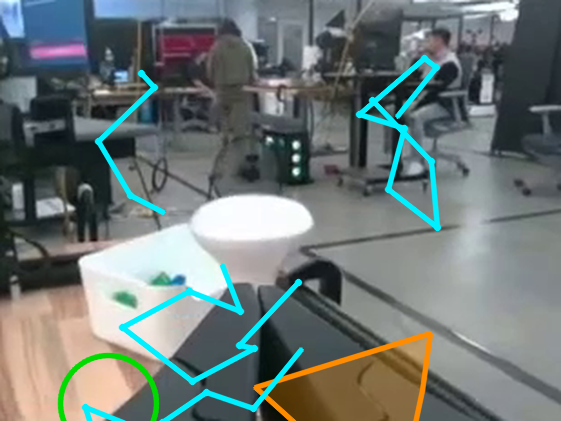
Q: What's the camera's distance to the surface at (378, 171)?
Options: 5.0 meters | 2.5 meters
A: 5.0 meters
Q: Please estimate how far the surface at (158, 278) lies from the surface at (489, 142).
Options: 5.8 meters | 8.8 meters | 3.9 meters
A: 5.8 meters
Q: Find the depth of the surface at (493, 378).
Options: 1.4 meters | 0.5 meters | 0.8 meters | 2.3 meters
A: 2.3 meters
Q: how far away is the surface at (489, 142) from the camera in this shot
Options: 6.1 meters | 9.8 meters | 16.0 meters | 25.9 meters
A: 6.1 meters
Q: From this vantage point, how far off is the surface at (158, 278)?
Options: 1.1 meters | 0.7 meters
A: 0.7 meters
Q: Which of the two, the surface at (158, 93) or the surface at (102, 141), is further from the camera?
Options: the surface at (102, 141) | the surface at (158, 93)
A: the surface at (158, 93)
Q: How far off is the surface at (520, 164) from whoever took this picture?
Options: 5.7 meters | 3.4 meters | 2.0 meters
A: 5.7 meters
